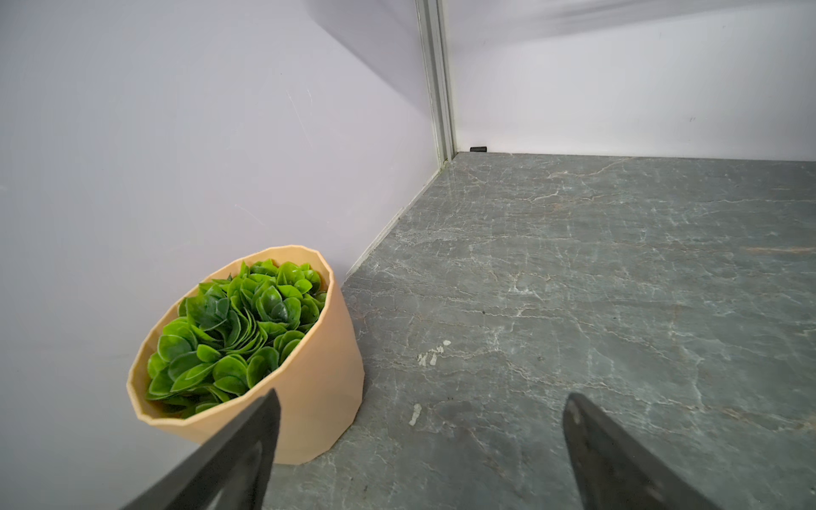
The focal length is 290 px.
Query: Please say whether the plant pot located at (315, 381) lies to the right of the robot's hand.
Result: no
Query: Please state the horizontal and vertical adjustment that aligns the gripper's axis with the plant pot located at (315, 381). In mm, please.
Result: left by 62 / down by 68
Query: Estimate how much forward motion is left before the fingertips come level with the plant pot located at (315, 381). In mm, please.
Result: 72
